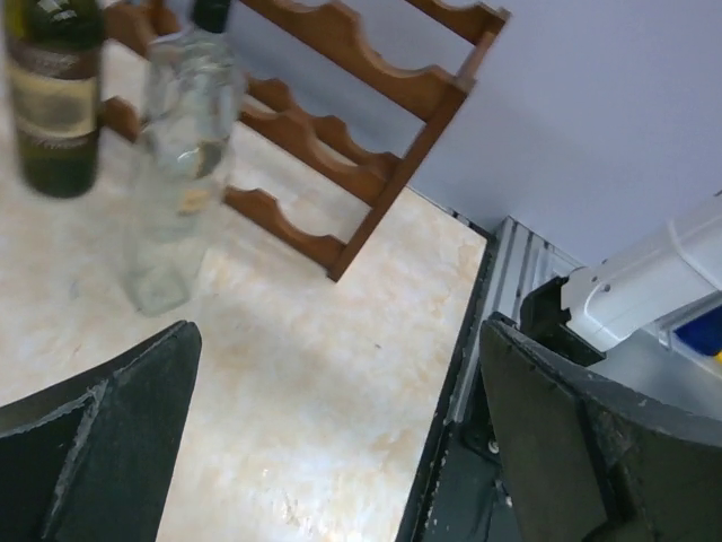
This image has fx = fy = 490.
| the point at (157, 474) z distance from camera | 11.3 cm. |
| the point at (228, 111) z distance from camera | 32.3 cm. |
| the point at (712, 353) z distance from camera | 79.3 cm. |
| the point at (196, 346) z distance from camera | 14.8 cm. |
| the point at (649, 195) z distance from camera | 69.8 cm. |
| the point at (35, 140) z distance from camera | 40.9 cm. |
